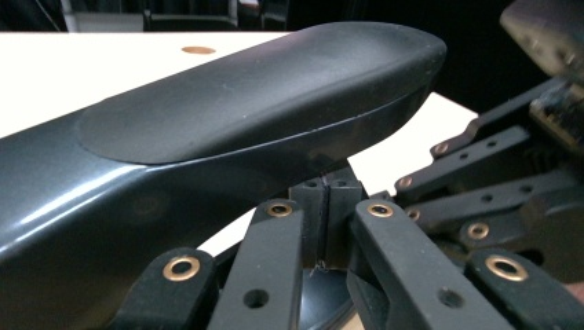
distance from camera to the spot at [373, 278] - 7cm
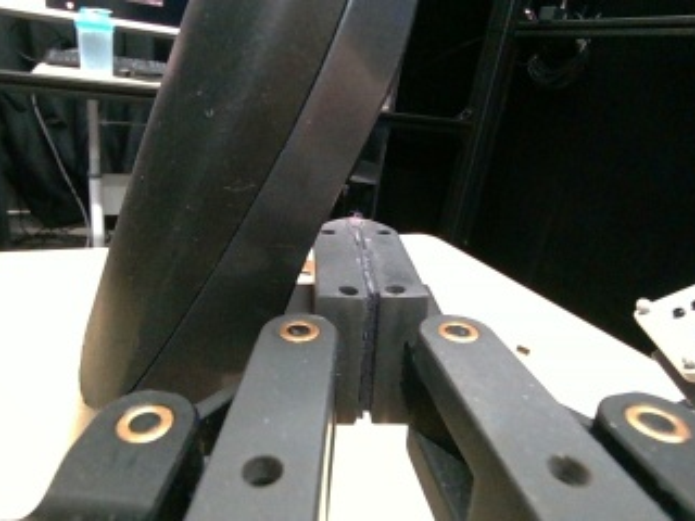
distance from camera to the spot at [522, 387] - 6cm
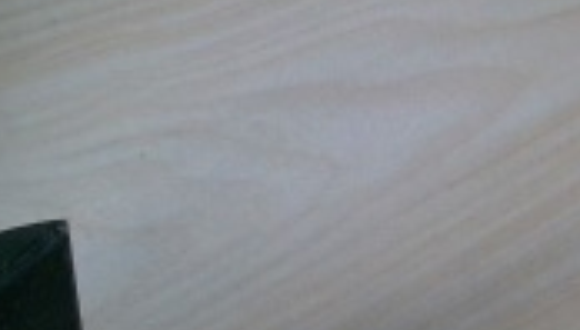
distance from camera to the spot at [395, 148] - 18cm
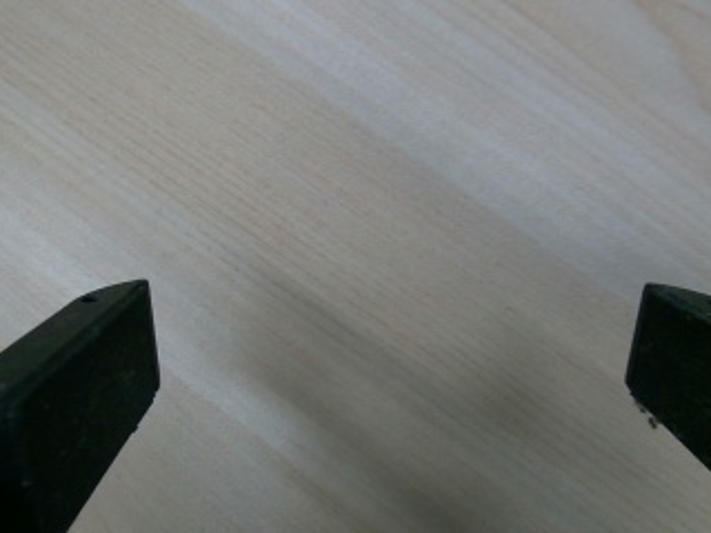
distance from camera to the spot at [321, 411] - 13cm
